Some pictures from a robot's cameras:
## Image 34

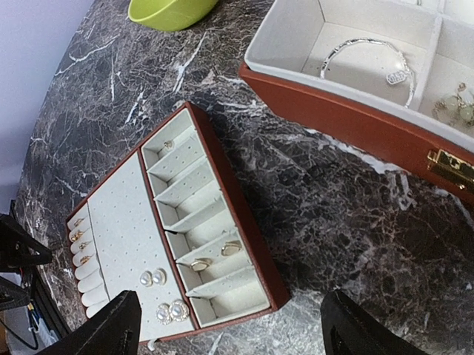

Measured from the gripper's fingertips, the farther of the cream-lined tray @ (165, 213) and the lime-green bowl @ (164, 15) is the lime-green bowl.
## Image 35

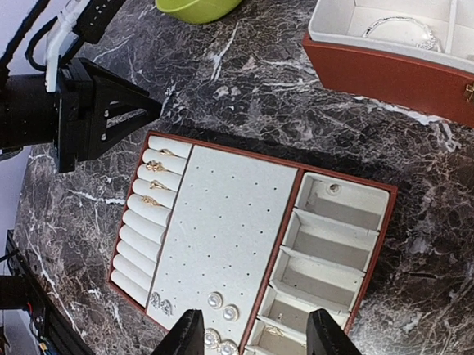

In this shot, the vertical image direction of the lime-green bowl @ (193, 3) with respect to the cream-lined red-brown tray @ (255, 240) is up.
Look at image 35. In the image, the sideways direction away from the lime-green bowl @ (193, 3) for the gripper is right.
